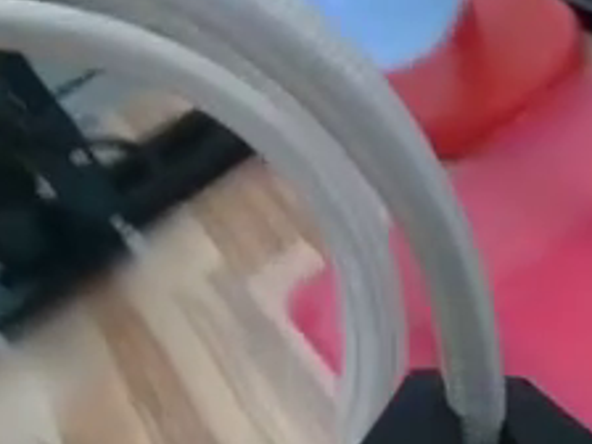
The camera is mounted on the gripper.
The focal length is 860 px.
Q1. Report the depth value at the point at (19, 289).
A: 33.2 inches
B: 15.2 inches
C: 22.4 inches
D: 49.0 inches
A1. C

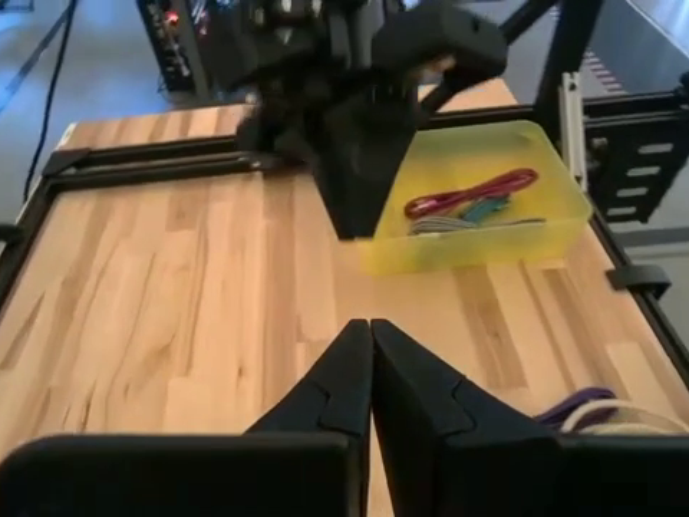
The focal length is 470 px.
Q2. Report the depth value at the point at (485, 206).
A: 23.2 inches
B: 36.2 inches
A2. A

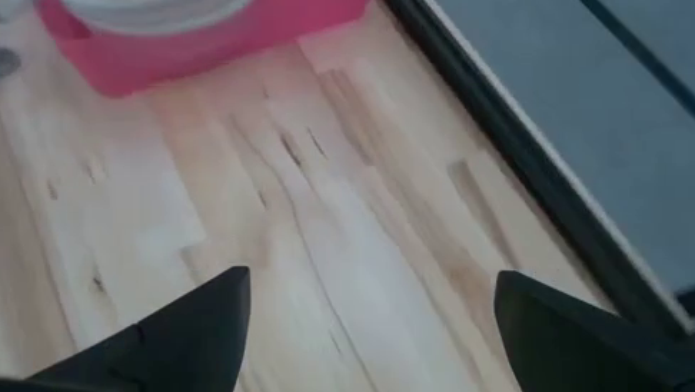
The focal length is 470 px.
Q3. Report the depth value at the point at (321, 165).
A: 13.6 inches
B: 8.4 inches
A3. A

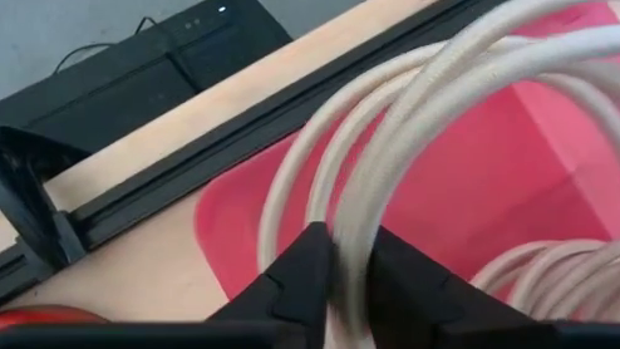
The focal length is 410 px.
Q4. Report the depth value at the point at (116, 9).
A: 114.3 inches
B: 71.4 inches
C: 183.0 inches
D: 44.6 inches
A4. D

